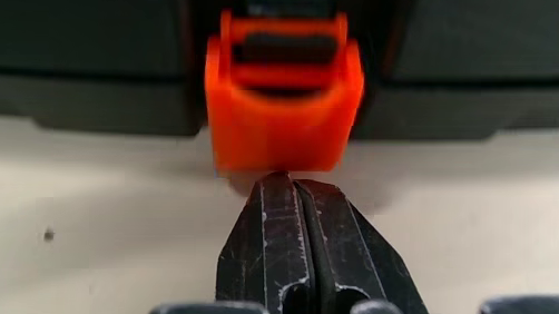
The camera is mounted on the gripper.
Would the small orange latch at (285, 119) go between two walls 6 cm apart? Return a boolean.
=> true
